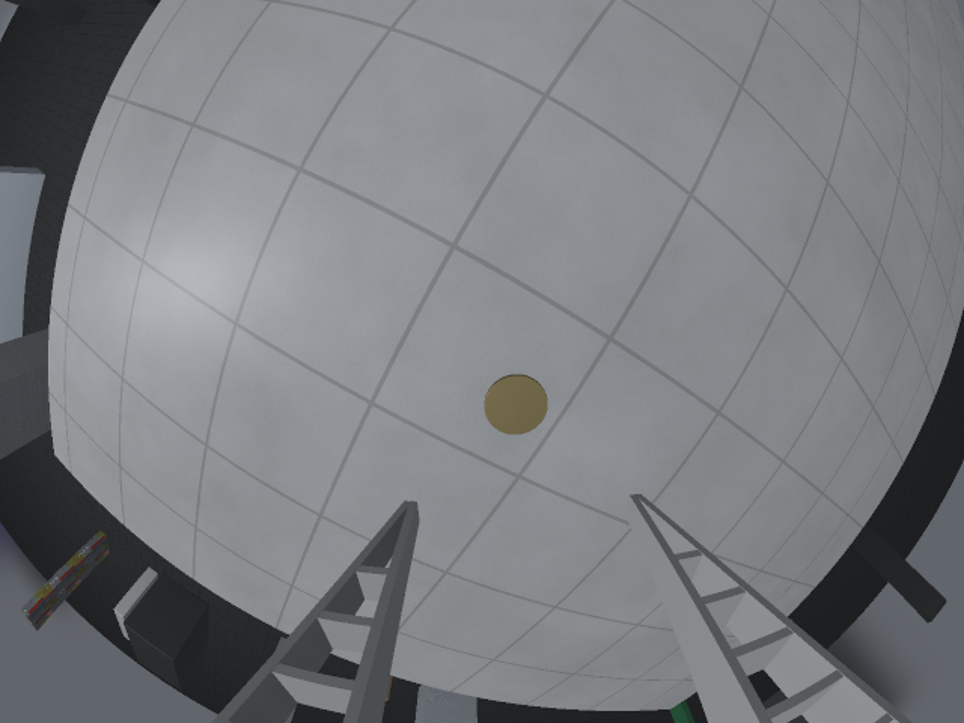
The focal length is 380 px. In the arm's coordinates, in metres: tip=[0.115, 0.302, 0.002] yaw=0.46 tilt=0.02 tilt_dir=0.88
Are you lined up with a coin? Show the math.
Coin: pixel (515, 404)
Where the gripper would land: (511, 440)
Offset right in the picture ≈ 0.001 m
Offset up in the picture ≈ 0.014 m
Picture right, in the arm's axes = (cos(yaw), sin(yaw)) = (cos(0.46), sin(0.46)) = (0.896, 0.444)
Picture up, in the arm's axes = (-sin(yaw), cos(yaw)) = (-0.444, 0.896)
Move = offset right * picture right + offset up * picture up = 0.001 * (0.896, 0.444) + 0.014 * (-0.444, 0.896) = (-0.005, 0.013) m
Goal = tip + move = (0.115, 0.302) + (-0.005, 0.013) = (0.110, 0.315) m
Length of the move = sqrt((-0.005)^2 + 0.013^2) = 0.014 m
Lined up (within 0.02 m)? 0.014 < 0.02, so yes
